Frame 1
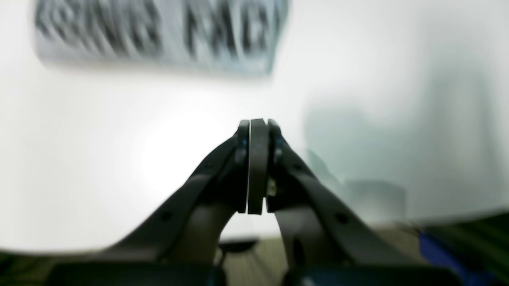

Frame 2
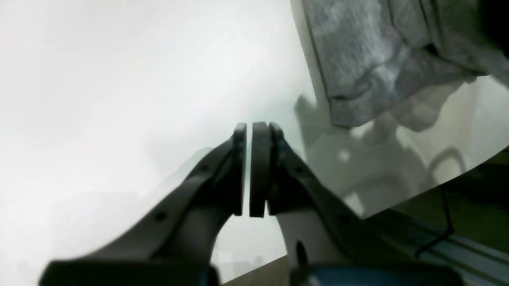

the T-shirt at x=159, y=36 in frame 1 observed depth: 19.2 centimeters
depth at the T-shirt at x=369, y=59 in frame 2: 16.4 centimeters
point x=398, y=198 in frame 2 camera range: 21.5 centimeters
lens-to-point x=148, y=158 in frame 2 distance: 14.3 centimeters
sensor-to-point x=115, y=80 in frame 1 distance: 20.2 centimeters
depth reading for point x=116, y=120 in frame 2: 13.5 centimeters
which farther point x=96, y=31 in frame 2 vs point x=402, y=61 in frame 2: Point x=402, y=61 in frame 2
